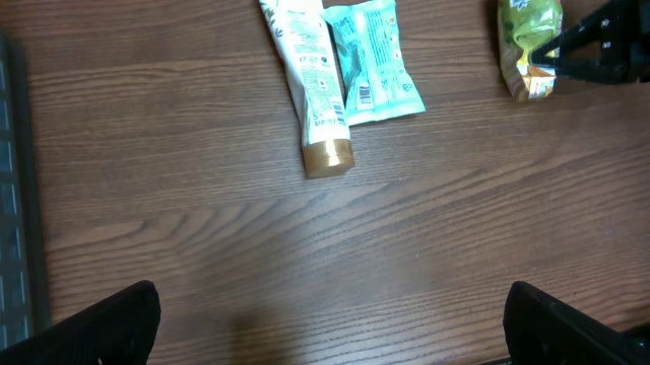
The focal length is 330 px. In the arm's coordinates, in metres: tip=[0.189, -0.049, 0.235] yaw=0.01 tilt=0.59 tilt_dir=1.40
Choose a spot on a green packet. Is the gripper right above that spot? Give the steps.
Green packet: at (384, 97)
Spot straight below the gripper: (296, 244)
Error right in the picture ≈ 0.087 m
Error up in the picture ≈ 0.151 m
Picture right, in the arm's axes = (cos(yaw), sin(yaw)) = (cos(0.01), sin(0.01)) = (1.000, 0.010)
Picture up, in the arm's axes = (-sin(yaw), cos(yaw)) = (-0.010, 1.000)
Move = error right · picture right + error up · picture up = 0.087 · (1.000, 0.010) + 0.151 · (-0.010, 1.000) = (0.085, 0.152) m
Target = tip + move = (0.189, -0.049) + (0.085, 0.152) = (0.274, 0.103) m
Distance to move = √(0.085² + 0.152²) = 0.174 m
Lined up (within 0.02 m)? 0.174 ≥ 0.02, so no
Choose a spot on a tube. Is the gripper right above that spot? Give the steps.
Tube: at (291, 15)
Spot straight below the gripper: (296, 244)
Error right in the picture ≈ -0.011 m
Error up in the picture ≈ 0.231 m
Picture right, in the arm's axes = (cos(yaw), sin(yaw)) = (cos(0.01), sin(0.01)) = (1.000, 0.010)
Picture up, in the arm's axes = (-sin(yaw), cos(yaw)) = (-0.010, 1.000)
Move = error right · picture right + error up · picture up = -0.011 · (1.000, 0.010) + 0.231 · (-0.010, 1.000) = (-0.013, 0.231) m
Target = tip + move = (0.189, -0.049) + (-0.013, 0.231) = (0.176, 0.182) m
Distance to move = √((-0.013)² + 0.231²) = 0.231 m
Lined up (within 0.02 m)? 0.231 ≥ 0.02, so no
